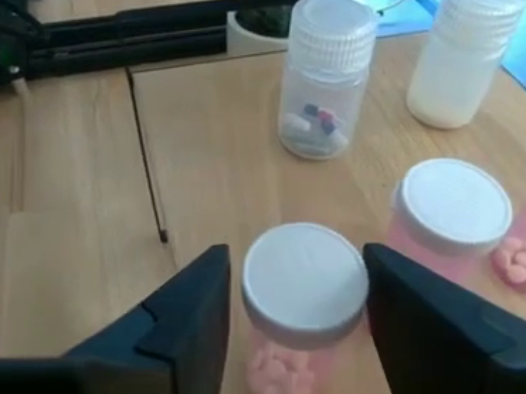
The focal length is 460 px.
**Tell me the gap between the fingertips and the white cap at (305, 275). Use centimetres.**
1.5 centimeters

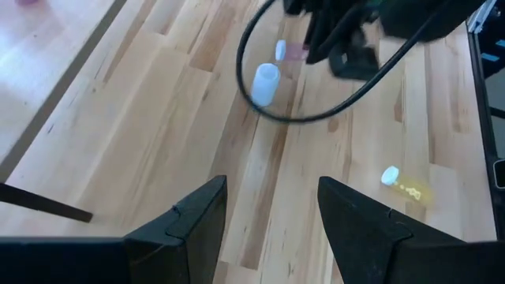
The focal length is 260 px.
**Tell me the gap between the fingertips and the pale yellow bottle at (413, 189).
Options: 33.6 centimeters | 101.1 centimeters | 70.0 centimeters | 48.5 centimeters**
33.6 centimeters

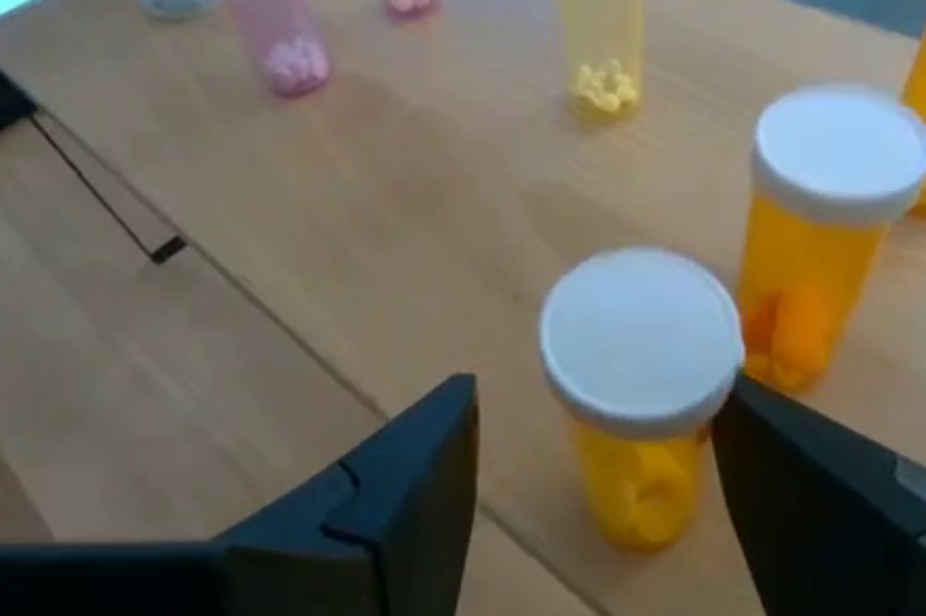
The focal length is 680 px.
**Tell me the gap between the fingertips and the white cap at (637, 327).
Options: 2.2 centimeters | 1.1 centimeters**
2.2 centimeters

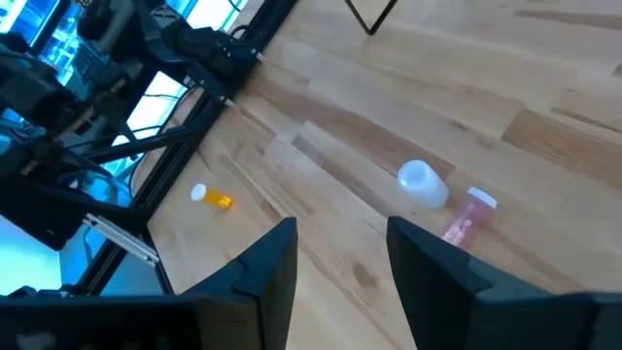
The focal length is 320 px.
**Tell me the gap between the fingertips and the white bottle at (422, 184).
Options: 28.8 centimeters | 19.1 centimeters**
19.1 centimeters

